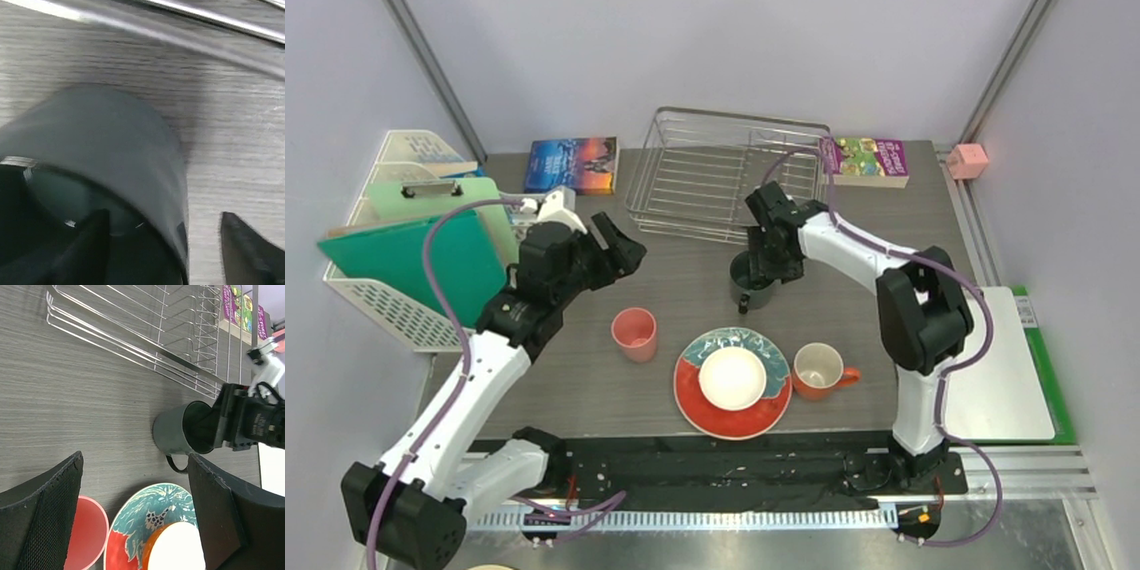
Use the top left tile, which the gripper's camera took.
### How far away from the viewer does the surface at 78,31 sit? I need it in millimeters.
164 mm

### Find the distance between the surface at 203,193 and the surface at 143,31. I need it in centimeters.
8 cm

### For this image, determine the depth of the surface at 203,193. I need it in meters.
0.19 m

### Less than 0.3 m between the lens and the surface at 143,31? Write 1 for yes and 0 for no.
1

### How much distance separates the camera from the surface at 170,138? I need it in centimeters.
16 cm

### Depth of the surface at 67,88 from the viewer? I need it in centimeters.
17 cm

